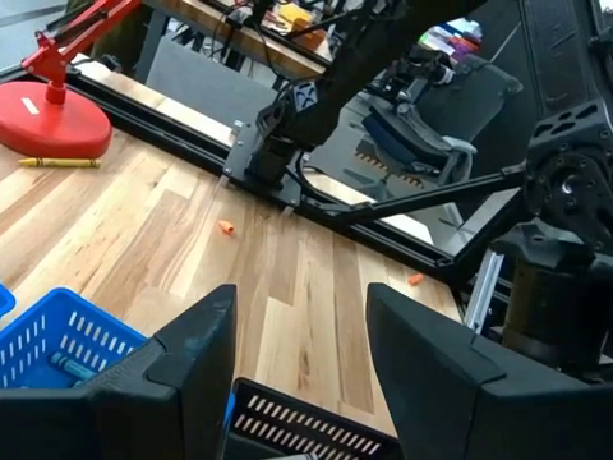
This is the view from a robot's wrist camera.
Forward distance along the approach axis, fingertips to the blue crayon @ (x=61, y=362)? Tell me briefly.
Approximately 162mm.
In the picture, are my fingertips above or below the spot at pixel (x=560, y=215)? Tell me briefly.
The fingertips appear below the spot at pixel (x=560, y=215) in the picture.
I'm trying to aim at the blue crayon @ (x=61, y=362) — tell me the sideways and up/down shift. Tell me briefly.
166mm left and 142mm down.
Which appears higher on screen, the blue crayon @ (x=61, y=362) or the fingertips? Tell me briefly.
In the photo, the fingertips appear higher than the blue crayon @ (x=61, y=362).
